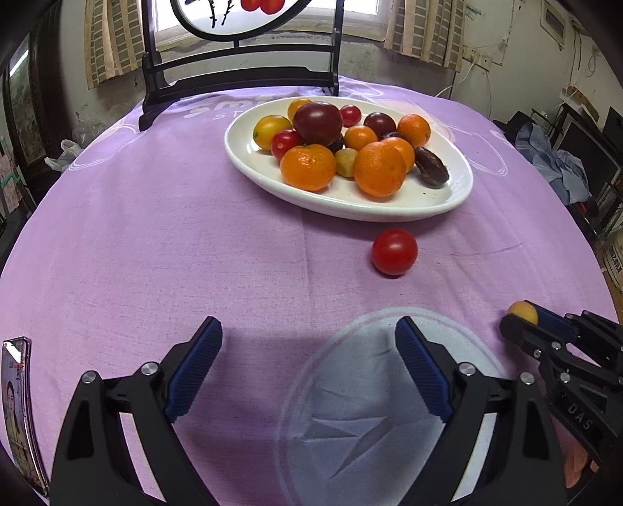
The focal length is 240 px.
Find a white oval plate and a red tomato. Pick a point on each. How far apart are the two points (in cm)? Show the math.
White oval plate: pixel (448, 202), depth ≈ 14.8 cm
Red tomato: pixel (394, 252), depth ≈ 13.8 cm
Gap in the image plane ≈ 6.1 cm
Depth gap = 14.8 − 13.8 = 1.0 cm
Total distance = √(gap in the image plane² + depth gap²) = √(6.1² + 1.0²) = 6.2 cm
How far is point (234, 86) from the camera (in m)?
0.342
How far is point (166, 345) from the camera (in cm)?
11.7
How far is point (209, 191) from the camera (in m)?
0.195
